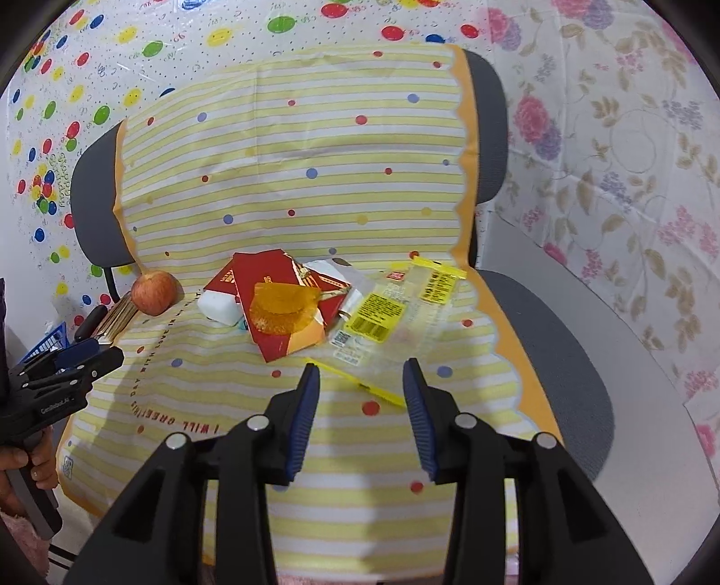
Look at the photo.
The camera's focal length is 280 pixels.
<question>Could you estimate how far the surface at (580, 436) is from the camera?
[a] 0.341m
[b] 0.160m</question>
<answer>[b] 0.160m</answer>
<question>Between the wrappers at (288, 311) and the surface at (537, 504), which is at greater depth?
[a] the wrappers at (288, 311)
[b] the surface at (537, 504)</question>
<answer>[a] the wrappers at (288, 311)</answer>
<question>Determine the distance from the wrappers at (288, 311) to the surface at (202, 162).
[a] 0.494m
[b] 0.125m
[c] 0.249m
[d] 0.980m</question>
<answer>[c] 0.249m</answer>
